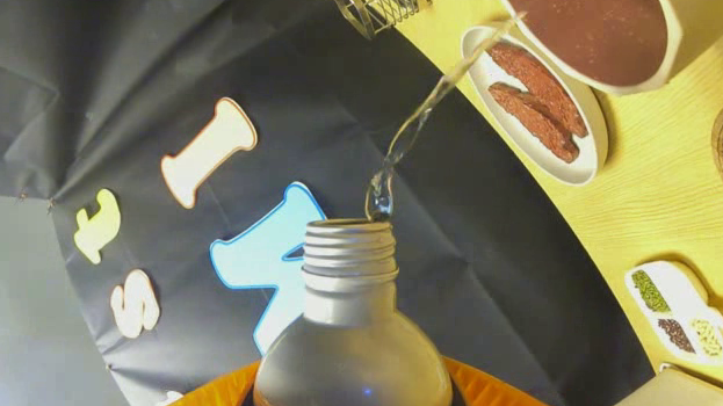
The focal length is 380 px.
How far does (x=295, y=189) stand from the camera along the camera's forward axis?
27.56 inches

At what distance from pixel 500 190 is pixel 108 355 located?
4.002 ft

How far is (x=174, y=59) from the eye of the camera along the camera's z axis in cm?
83.6

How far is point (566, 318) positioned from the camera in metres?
0.505

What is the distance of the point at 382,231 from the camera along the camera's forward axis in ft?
0.351

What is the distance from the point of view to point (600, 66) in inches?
3.74

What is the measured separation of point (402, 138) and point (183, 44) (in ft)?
2.100

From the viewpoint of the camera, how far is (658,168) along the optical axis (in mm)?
214

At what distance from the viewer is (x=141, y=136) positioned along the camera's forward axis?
912mm

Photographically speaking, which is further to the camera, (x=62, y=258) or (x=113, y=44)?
(x=62, y=258)

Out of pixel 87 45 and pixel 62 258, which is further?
pixel 62 258

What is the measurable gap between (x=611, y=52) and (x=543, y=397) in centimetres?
61.9

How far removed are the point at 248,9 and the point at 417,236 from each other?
0.712 m

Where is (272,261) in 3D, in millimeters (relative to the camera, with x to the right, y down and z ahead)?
(-169, 127, 698)

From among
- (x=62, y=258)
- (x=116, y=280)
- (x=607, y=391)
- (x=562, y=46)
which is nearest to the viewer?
(x=562, y=46)

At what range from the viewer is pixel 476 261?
0.567 metres

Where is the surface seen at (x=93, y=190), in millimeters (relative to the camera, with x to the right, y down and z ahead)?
(-845, -49, 989)
